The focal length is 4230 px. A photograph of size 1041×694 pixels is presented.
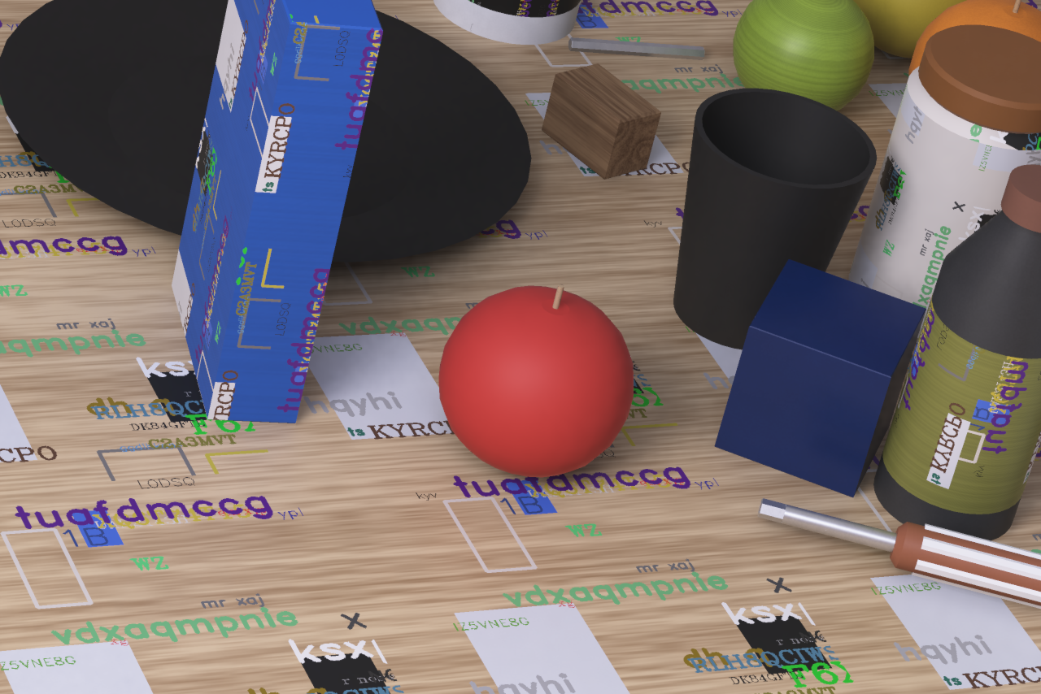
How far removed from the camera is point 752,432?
1.721m

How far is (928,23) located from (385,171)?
0.308m

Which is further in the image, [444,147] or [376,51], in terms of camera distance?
[444,147]

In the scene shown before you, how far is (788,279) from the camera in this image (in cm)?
173.3

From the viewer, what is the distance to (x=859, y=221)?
190.8 centimetres

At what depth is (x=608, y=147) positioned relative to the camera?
1.881 metres

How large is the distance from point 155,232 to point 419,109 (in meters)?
0.169

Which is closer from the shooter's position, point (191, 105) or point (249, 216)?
point (249, 216)

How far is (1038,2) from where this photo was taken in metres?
2.128

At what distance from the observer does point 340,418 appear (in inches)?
66.54

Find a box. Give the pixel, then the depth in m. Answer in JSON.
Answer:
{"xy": [271, 197], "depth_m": 1.614}

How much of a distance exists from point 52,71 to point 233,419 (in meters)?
0.244

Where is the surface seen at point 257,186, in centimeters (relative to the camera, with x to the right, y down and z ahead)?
(-10.0, -6.1, 161.0)

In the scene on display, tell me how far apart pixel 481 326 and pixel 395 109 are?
26.1 centimetres

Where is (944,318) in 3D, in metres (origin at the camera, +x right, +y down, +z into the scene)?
(0.167, -0.011, 1.669)

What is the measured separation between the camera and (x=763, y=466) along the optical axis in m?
1.726

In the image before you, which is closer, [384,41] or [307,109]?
[307,109]

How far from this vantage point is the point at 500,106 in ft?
6.205

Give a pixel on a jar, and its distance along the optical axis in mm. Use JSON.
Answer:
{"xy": [950, 155], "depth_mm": 1777}
